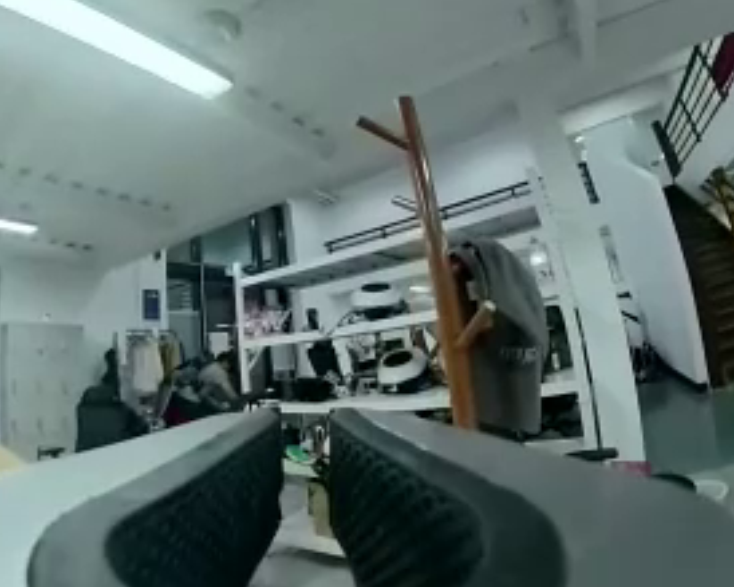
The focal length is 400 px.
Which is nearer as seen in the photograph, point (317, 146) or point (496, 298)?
point (496, 298)

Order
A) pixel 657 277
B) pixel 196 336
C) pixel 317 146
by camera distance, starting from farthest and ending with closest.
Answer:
pixel 196 336
pixel 657 277
pixel 317 146

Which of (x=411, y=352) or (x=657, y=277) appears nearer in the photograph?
(x=411, y=352)

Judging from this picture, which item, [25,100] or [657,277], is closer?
[25,100]

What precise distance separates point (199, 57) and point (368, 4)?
902 millimetres

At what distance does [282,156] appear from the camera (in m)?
3.175

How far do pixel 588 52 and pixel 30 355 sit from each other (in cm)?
571.4

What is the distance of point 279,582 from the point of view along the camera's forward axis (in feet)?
7.275

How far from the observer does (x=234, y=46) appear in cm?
177.8

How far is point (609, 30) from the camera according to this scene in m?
2.056

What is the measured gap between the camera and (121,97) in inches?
78.45

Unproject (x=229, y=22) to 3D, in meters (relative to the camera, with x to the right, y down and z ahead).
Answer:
(-0.479, -0.971, 1.187)

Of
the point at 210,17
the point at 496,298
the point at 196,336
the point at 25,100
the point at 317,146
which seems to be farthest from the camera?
the point at 196,336

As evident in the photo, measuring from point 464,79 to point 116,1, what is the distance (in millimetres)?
2205

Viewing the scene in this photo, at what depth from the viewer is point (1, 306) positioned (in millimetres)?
3730

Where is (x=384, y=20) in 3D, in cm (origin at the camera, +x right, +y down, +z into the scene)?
(13.6, -141.5, 182.7)

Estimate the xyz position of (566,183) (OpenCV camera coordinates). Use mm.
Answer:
(1138, -577, 2159)

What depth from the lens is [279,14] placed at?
1.629m

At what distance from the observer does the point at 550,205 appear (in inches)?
86.80

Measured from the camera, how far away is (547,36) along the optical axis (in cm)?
214.1

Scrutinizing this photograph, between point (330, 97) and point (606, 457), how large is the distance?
2.474 meters

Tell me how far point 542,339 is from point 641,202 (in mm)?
4219

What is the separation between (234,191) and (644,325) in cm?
544.6
